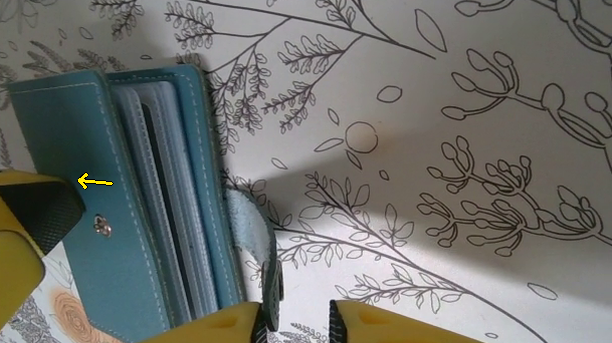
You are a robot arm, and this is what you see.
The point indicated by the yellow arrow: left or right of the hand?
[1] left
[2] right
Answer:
[1]
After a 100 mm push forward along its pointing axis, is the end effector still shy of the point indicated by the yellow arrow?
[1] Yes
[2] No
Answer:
[2]
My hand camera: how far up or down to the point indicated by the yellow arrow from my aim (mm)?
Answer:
up 12 mm
